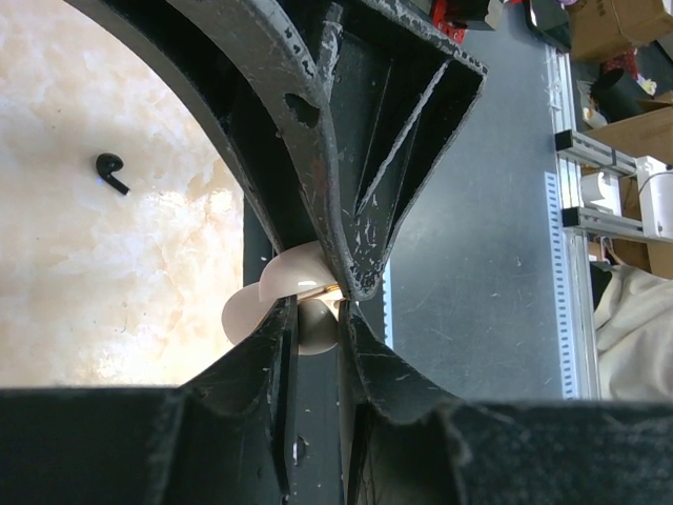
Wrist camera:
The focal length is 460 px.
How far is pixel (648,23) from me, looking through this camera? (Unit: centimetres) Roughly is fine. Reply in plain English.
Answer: From where the picture was taken, pixel (648,23) is about 262 cm away.
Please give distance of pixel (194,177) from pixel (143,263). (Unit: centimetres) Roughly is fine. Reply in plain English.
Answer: The real-world distance between pixel (194,177) and pixel (143,263) is approximately 8 cm.
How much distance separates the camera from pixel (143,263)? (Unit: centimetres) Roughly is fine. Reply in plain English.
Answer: Relative to the camera, pixel (143,263) sits at a depth of 32 cm.
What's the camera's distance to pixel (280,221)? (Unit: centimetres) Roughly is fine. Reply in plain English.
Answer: Pixel (280,221) sits 15 cm from the camera.
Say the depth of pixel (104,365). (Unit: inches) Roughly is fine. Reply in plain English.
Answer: In this image, the depth of pixel (104,365) is roughly 12 in.
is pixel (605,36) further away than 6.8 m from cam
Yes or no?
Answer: no
